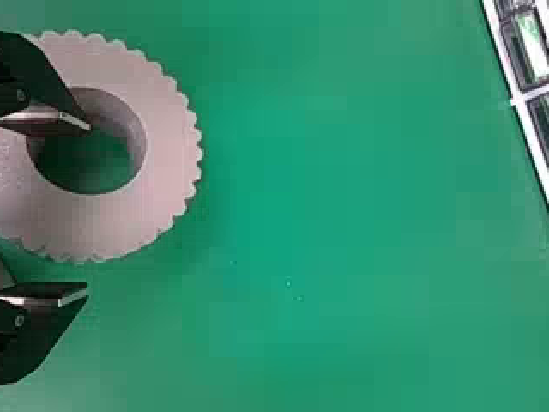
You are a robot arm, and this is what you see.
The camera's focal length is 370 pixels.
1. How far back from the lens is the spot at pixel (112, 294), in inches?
Close to 8 inches.
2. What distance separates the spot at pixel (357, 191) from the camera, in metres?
I'd say 0.30 metres.
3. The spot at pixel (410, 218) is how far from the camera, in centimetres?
Around 32 centimetres.
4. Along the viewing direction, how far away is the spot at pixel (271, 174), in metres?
About 0.26 metres from the camera.
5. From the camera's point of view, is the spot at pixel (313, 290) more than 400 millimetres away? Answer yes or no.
No
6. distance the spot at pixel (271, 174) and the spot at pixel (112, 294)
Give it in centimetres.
About 13 centimetres.
